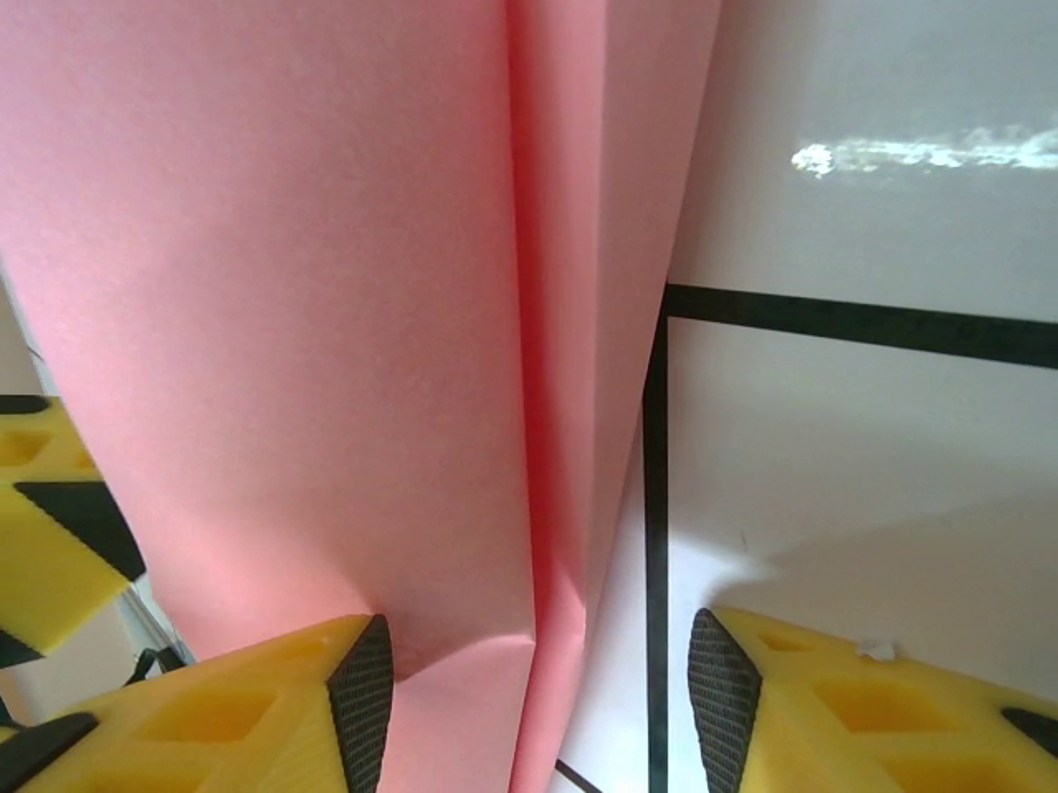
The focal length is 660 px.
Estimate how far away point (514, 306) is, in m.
0.07
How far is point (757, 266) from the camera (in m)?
0.07
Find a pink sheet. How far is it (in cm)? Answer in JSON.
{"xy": [339, 304], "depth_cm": 6.8}
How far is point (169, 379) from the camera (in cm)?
7.0
